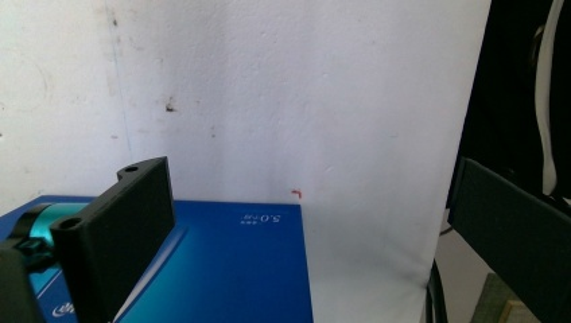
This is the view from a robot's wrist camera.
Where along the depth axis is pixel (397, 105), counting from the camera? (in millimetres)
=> ~249 mm
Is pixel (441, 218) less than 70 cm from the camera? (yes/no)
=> Yes
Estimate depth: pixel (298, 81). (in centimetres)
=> ~24.1 cm
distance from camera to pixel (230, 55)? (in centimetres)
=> ~23.4 cm
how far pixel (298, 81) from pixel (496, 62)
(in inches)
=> ~9.6 in
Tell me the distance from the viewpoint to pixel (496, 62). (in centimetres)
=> ~32.4 cm
